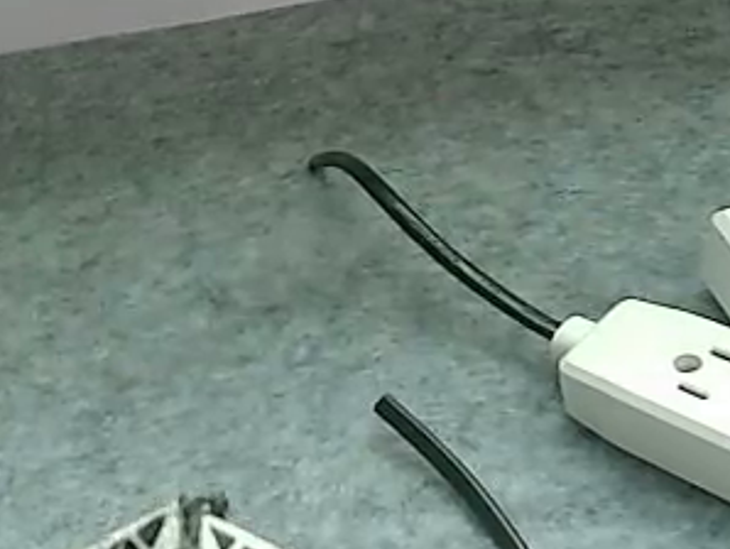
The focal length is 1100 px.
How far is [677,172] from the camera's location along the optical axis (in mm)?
326

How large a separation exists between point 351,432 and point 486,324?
0.048 meters

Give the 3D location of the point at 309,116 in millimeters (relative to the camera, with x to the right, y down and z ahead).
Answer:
(-19, -54, 385)

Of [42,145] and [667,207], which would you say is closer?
[667,207]

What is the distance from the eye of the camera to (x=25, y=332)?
0.320 metres

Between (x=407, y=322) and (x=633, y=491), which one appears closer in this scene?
(x=633, y=491)

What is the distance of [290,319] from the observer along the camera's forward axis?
11.96 inches

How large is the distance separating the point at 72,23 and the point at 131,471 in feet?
0.833

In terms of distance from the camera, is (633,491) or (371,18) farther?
(371,18)

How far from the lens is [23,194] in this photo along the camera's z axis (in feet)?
1.247

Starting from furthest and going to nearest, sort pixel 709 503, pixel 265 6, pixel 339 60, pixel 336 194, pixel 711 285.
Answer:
pixel 265 6 > pixel 339 60 > pixel 336 194 > pixel 711 285 > pixel 709 503

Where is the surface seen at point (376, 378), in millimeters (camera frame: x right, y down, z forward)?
(3, 26, 281)

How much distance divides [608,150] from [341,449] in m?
0.132

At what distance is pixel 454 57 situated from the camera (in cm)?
39.8

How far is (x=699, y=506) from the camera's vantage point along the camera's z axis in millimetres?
237

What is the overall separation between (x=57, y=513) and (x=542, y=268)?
0.466 ft

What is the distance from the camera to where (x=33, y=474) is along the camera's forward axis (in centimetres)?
27.4

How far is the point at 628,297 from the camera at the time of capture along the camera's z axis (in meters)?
0.290

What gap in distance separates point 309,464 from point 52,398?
8.1 cm

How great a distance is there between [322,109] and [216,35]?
0.274ft

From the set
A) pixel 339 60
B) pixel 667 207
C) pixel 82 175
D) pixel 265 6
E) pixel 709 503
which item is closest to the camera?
pixel 709 503

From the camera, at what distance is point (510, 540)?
0.759 feet

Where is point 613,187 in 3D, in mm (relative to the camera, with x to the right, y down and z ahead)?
(69, -24, 325)
